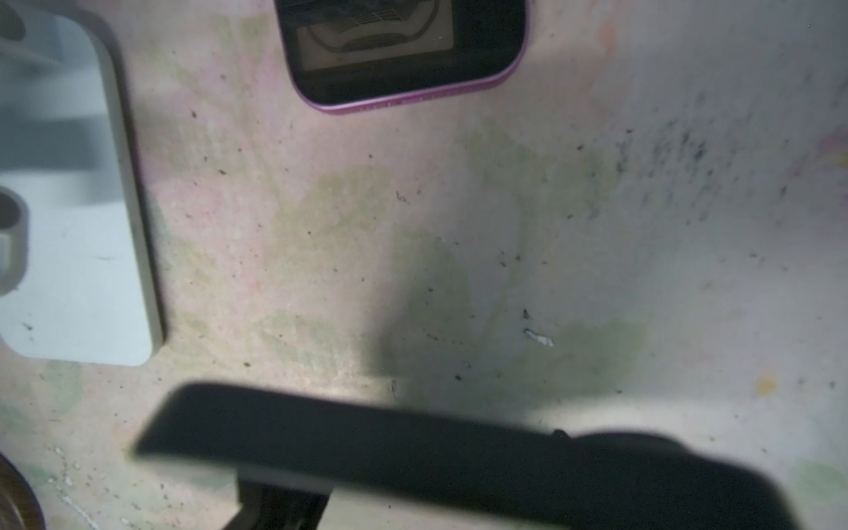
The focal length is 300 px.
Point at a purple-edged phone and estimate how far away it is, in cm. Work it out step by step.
Location: (372, 54)
Endpoints: (286, 56), (520, 56)
Size in pixels = 520 - 286 = 234 px
Real size ≈ 6.8 cm
Distance from the camera = focal length × real size / size in pixels = 300 × 6.8 / 234 = 8.7 cm
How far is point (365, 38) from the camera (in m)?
0.086
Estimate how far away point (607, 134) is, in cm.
9.3
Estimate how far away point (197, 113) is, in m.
0.101
